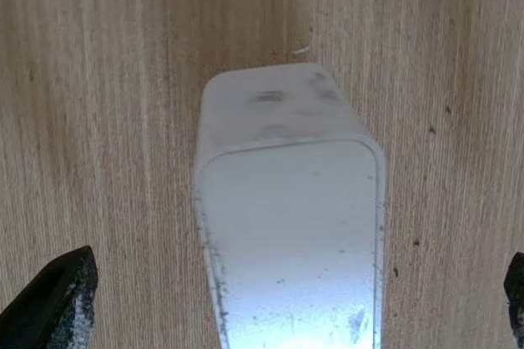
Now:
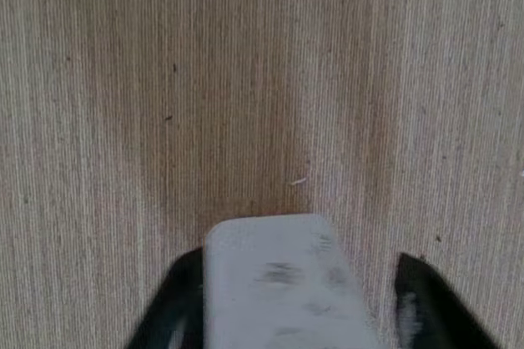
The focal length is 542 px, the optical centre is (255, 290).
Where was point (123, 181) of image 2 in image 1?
[125, 54]
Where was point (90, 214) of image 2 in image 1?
[94, 90]
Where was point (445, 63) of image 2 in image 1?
out of view
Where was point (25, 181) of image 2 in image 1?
[30, 56]
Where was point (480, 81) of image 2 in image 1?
out of view
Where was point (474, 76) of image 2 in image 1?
out of view
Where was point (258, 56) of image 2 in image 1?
out of view
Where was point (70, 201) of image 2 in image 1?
[74, 76]
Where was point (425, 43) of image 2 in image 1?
out of view
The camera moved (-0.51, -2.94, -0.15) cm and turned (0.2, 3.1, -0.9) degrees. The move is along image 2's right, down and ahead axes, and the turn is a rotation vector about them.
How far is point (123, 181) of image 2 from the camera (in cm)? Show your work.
In image 1: (125, 54)
Lens distortion: small
Corrected for the turn = (125, 54) rotated by (-0.2, -3.1, 0.9) degrees = (98, 51)
Disparity in y = 51 - 181 = -130 px
Pixels from centre = 51 - 290 = -239 px
Depth = (focal length × move down - pixels from centre × move ahead) / disparity = (542 × (-2.94) - (-239) × (-0.15)) / (-130) = (-1593.48 - 35.85) / (-130) = -1629.33 / (-130) = 12.5 cm
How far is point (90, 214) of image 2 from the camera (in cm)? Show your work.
In image 1: (94, 90)
Lens distortion: small
Corrected for the turn = (94, 90) rotated by (-0.2, -3.1, 0.9) degrees = (65, 86)
Disparity in y = 86 - 214 = -128 px
Pixels from centre = 86 - 290 = -204 px
Depth = (focal length × move down - pixels from centre × move ahead) / disparity = (542 × (-2.94) - (-204) × (-0.15)) / (-128) = (-1593.48 - 30.6) / (-128) = -1624.08 / (-128) = 12.7 cm
